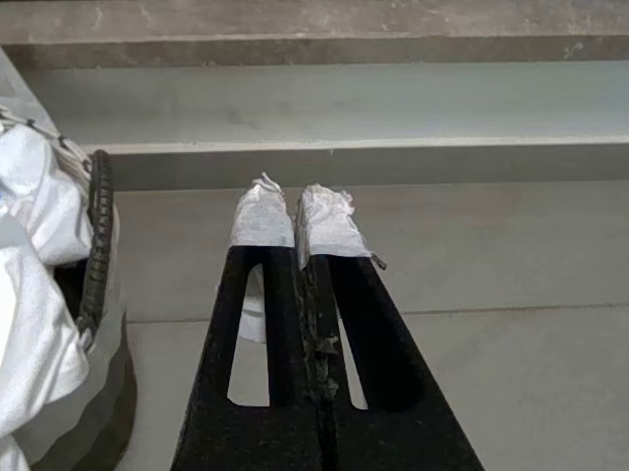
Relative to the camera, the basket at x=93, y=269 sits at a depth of 17 inches.
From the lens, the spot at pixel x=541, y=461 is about 30 inches away.
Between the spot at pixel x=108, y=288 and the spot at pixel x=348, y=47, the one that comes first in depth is the spot at pixel x=108, y=288.
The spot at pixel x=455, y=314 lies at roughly 35 inches from the camera.
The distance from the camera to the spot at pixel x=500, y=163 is 40 inches.
